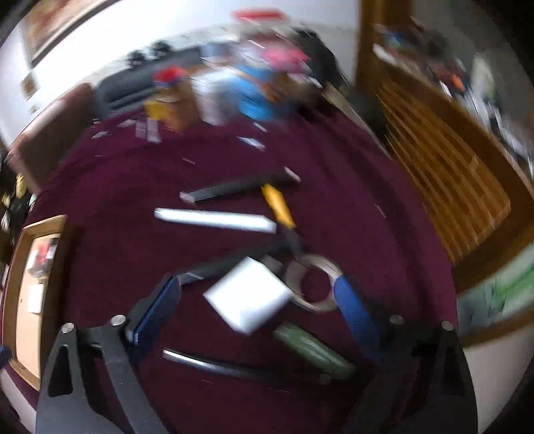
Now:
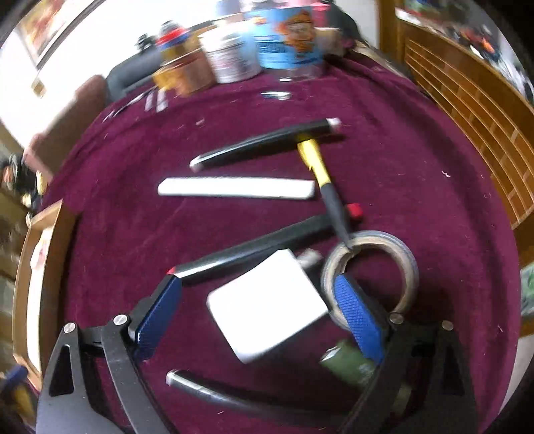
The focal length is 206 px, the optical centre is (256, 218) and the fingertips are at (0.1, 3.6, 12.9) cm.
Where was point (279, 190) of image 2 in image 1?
[252, 224]
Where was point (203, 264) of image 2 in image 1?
[194, 272]
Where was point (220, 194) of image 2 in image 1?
[205, 223]
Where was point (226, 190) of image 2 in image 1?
[210, 221]
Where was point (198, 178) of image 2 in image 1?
[189, 210]
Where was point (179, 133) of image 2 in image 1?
[169, 167]
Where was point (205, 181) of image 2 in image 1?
[194, 212]
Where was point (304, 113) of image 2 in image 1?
[274, 163]
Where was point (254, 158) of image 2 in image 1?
[234, 198]
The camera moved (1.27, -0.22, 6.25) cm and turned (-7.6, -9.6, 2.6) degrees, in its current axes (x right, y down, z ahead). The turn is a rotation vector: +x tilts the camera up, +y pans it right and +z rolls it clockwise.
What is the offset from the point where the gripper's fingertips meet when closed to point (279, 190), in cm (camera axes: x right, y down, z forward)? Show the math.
Match in image 1: (252, 224)
Lens distortion: small
Corrected for the turn = (252, 224) rotated by (7.6, 9.6, -2.6) degrees = (287, 196)
Parallax in x = 287 - 279 = 8 px, too small to triangulate
Depth by eye: about 15.5 cm
Right of the camera = (x - centre x) * depth / focal length = (279 - 256) * 15.5 / 206 = 1.7 cm
Down from the camera = (y - centre y) * depth / focal length = (190 - 218) * 15.5 / 206 = -2.1 cm
Offset = (right, down, depth) - fingertips = (1.7, -2.1, 15.5) - (0.1, 3.6, 12.9) = (1.6, -5.7, 2.6) cm
Between the fingers? no
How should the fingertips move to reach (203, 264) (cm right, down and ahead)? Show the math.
Match in image 1: (194, 272)
Lens distortion: small
Corrected for the turn = (194, 272) rotated by (7.6, 9.6, -2.6) degrees = (233, 244)
Parallax in x = 233 - 203 = 30 px
Pixels from centre = 233 - 256 = -23 px
Depth = (focal length * move right - pixels from centre * move ahead) / parallax = (206 * 1.27 - (-23) * 6.25) / 30 = (261.62 - (-143.75)) / 30 = 405.37 / 30 = 13.5 cm
Right of the camera: about -3.6 cm
Down from the camera: about 3.1 cm
Offset = (right, down, depth) - fingertips = (-3.6, 3.1, 13.5) - (0.1, 3.6, 12.9) = (-3.7, -0.5, 0.6) cm
Between the fingers? maybe
